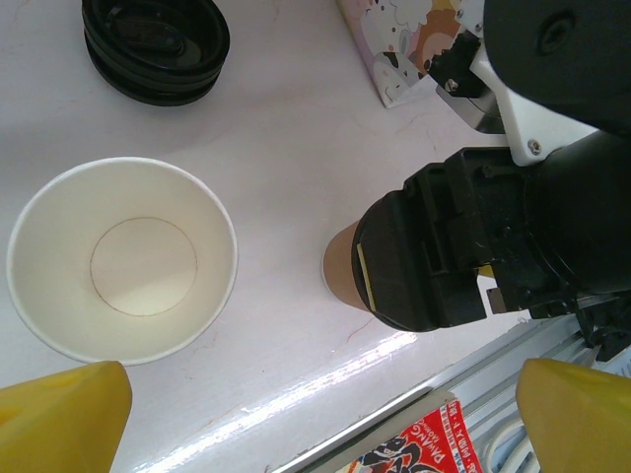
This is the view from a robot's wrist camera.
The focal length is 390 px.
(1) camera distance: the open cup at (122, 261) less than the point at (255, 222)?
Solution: Yes.
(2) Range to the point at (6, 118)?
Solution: 9.9 inches.
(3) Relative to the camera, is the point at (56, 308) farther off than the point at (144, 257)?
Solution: No.
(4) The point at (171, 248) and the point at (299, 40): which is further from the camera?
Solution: The point at (299, 40).
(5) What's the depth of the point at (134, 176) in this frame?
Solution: 7.1 inches.
